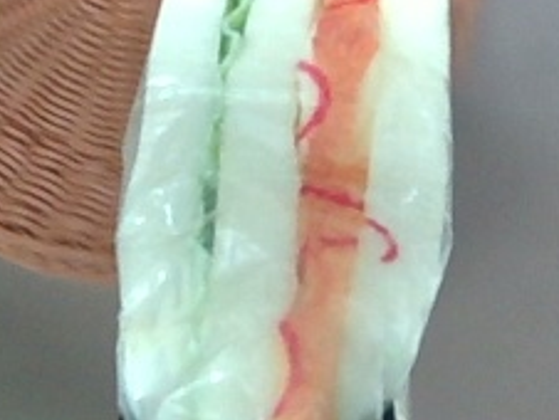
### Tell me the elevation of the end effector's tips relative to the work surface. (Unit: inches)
Around 11.1 in

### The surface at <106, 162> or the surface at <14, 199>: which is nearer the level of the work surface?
The surface at <106, 162>

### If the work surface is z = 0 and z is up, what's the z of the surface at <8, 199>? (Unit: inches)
Around 1.6 in

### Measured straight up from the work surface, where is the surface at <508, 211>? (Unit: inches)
Around 0.0 in

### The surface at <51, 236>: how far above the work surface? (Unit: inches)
Around 1.9 in

